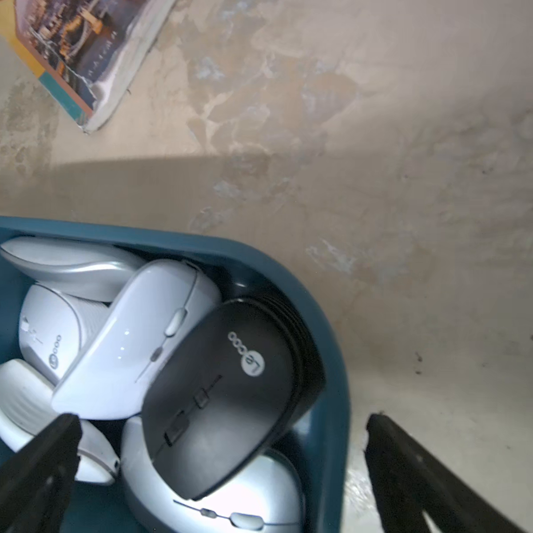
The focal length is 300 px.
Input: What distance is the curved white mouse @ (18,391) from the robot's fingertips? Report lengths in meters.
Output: approximately 0.147 m
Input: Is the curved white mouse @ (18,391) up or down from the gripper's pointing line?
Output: down
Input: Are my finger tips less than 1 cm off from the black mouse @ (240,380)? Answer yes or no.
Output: no
